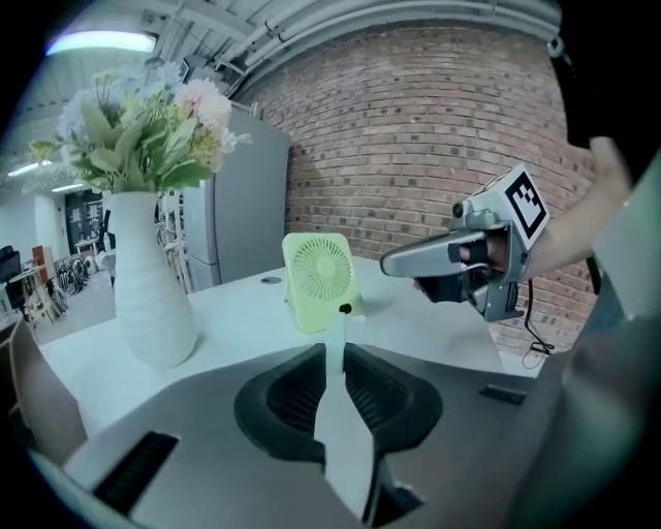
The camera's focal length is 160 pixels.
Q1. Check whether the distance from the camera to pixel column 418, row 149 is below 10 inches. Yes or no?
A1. No.

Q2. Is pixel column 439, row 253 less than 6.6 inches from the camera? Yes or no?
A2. Yes.

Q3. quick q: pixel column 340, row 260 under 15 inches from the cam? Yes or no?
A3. Yes.

